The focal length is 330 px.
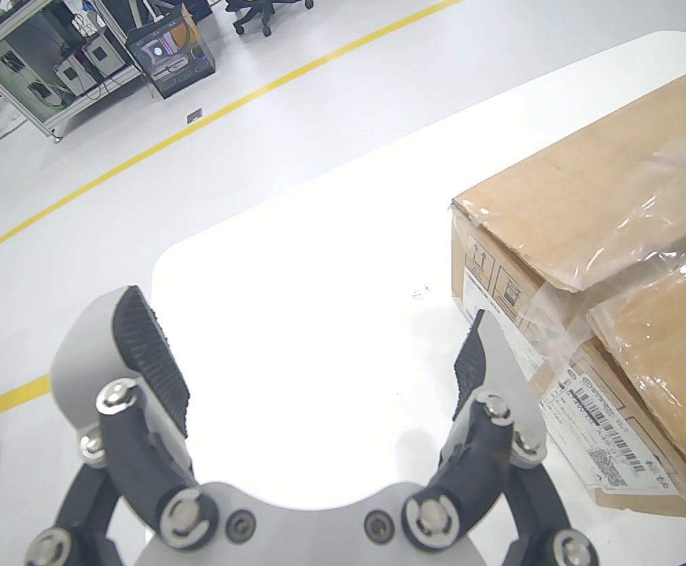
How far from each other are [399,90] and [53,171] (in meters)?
2.75

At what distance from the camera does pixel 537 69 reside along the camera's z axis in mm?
1492

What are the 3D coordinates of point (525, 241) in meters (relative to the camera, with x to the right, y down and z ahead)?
(0.125, -0.028, 0.233)

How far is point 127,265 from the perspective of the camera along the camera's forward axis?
1.55 metres

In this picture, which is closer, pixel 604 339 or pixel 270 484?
pixel 604 339

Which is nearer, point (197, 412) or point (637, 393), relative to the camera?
point (637, 393)

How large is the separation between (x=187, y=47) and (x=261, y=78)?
720 mm

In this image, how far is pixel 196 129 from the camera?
2.03m

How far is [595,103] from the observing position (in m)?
0.49

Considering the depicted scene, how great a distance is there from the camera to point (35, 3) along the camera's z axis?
2.02m

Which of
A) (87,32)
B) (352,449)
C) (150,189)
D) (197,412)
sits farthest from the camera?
(87,32)

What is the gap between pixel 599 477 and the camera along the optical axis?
0.818 feet

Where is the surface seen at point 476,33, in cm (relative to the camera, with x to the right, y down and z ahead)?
(70.5, -131.3, 175.2)

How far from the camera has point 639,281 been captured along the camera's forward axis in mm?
199

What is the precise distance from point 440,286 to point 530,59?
169.9 cm

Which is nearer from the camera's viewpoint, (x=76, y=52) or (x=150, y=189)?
(x=150, y=189)

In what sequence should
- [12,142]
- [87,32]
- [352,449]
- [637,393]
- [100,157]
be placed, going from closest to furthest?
1. [637,393]
2. [352,449]
3. [100,157]
4. [87,32]
5. [12,142]

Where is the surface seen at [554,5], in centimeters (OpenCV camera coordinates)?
(110.8, -145.1, 171.5)

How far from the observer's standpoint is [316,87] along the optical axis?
6.192ft

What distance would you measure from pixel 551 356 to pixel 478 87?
1.66 meters

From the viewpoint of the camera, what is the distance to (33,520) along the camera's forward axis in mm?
990

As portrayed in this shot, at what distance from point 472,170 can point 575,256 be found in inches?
12.01

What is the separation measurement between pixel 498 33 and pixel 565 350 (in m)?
2.08
